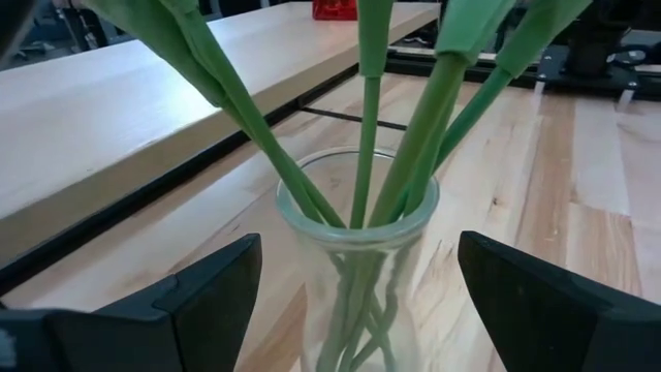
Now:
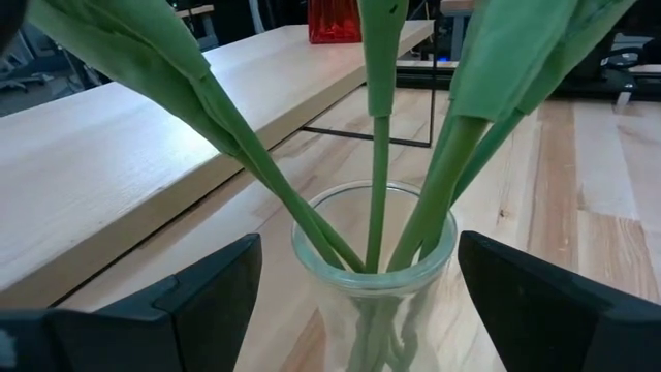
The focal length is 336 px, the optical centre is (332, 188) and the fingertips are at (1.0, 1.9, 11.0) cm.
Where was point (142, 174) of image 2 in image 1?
[135, 128]
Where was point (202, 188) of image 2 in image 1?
[195, 147]
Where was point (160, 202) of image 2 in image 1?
[151, 156]
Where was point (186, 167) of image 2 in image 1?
[179, 125]
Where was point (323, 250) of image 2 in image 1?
[306, 206]
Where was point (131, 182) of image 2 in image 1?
[124, 135]
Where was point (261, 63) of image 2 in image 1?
[263, 35]
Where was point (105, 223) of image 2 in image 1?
[94, 171]
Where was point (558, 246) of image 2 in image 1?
[547, 236]
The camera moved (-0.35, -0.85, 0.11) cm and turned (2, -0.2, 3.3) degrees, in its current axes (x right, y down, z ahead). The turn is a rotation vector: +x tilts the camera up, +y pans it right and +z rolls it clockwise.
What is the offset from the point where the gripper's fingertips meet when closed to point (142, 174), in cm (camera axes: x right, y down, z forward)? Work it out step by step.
In image 1: (135, 128)
Lens distortion: small
Corrected for the turn = (135, 128) rotated by (-2, 0.2, -3.3) degrees = (135, 151)
Shift in y = 151 - 174 = -23 px
Pixels from centre = 151 - 188 = -37 px
Depth = (focal length * move down - pixels from centre * move ahead) / shift = (336 * (-0.85) - (-37) * 0.11) / (-23) = (-285.6 - (-4.07)) / (-23) = -281.53 / (-23) = 12.2 cm
Right of the camera = (x - centre x) * depth / focal length = (142 - 332) * 12.2 / 336 = -6.9 cm
Down from the camera = (y - centre y) * depth / focal length = (174 - 188) * 12.2 / 336 = -0.5 cm
Offset = (right, down, depth) - fingertips = (-6.9, -0.5, 12.2) - (1.0, 1.9, 11.0) = (-7.9, -2.4, 1.2) cm
Would closing now pinch that exact spot? no
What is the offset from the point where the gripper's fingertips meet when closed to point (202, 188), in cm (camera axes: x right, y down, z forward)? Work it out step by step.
In image 1: (195, 147)
Lens distortion: small
Corrected for the turn = (195, 147) rotated by (-2, 0.2, -3.3) degrees = (195, 167)
Shift in y = 167 - 188 = -21 px
Pixels from centre = 167 - 188 = -21 px
Depth = (focal length * move down - pixels from centre * move ahead) / shift = (336 * (-0.85) - (-21) * 0.11) / (-21) = (-285.6 - (-2.31)) / (-21) = -283.29 / (-21) = 13.5 cm
Right of the camera = (x - centre x) * depth / focal length = (202 - 332) * 13.5 / 336 = -5.2 cm
Down from the camera = (y - centre y) * depth / focal length = (188 - 188) * 13.5 / 336 = 0.0 cm
Offset = (right, down, depth) - fingertips = (-5.2, 0.0, 13.5) - (1.0, 1.9, 11.0) = (-6.2, -1.9, 2.5) cm
Would closing now pinch that exact spot? no
